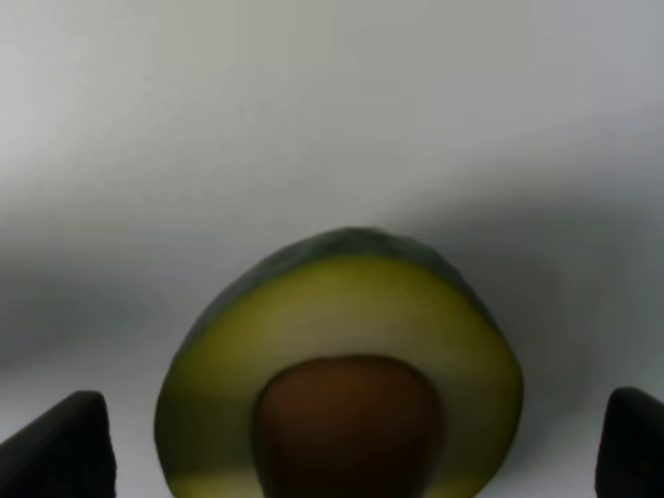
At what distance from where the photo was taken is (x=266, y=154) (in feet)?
0.468

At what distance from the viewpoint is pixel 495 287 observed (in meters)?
0.146

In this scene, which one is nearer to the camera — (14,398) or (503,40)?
(503,40)

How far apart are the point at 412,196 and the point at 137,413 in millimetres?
98

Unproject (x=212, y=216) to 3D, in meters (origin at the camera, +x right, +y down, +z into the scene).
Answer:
(-0.029, -0.008, 0.150)

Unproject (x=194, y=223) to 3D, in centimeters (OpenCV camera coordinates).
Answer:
(-3.4, -0.7, 15.2)

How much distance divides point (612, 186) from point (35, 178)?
0.132 m

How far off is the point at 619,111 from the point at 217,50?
84 mm

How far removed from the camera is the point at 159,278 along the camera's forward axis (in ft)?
0.521

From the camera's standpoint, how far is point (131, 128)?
0.145 meters

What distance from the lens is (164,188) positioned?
0.149 m

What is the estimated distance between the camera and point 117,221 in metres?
0.155

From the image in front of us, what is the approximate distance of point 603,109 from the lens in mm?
128

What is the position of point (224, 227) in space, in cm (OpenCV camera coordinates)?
(-2.6, -0.6, 15.1)

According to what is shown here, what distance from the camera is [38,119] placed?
0.484ft

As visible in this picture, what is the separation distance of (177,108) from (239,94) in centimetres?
1.5

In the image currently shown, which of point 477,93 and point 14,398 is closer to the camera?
point 477,93

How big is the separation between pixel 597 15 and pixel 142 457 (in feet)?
0.519

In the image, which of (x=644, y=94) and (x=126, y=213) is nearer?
(x=644, y=94)

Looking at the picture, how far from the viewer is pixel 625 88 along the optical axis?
12.6 centimetres

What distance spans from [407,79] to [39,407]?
0.441ft
